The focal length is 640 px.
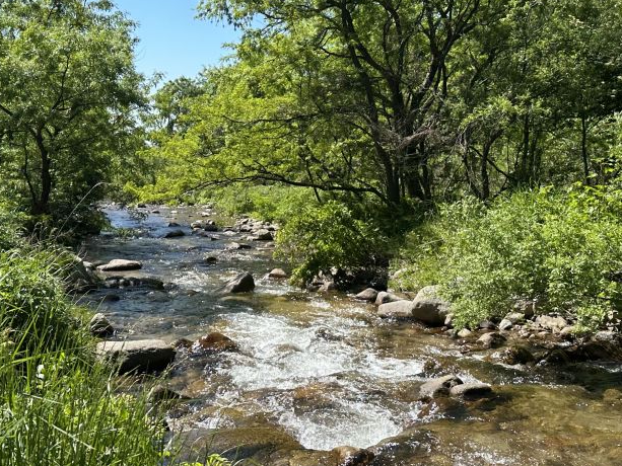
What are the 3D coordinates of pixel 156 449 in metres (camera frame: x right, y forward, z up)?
(-0.86, 3.57, -1.21)

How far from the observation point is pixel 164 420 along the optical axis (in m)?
3.92

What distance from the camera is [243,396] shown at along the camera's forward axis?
892cm

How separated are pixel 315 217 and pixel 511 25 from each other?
8.60m

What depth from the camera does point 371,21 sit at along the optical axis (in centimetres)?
2057

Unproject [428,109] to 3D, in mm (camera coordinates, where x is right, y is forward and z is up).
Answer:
(3623, 19500, 3781)

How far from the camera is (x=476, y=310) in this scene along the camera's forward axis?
10.9m

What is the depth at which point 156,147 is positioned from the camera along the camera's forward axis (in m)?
21.5

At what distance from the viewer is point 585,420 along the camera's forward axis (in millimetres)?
7890

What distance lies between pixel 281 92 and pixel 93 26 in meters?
8.44

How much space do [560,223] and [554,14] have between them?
35.4 feet

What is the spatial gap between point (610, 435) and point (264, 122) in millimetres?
14454

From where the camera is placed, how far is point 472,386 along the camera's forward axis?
8.85 meters

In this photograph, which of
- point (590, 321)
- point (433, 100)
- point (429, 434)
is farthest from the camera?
point (433, 100)

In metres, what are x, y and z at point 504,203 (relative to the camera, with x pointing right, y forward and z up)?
(4.39, 14.32, 0.68)

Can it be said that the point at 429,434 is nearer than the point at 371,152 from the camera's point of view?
Yes

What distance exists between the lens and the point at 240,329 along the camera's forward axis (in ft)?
41.6

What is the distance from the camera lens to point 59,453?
3075 mm

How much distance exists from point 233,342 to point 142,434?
26.2 ft

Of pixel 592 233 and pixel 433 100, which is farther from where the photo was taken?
pixel 433 100

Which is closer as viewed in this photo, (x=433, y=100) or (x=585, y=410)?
(x=585, y=410)

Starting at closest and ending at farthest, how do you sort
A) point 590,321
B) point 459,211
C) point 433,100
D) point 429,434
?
point 429,434 < point 590,321 < point 459,211 < point 433,100

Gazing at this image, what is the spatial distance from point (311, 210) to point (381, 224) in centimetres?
246
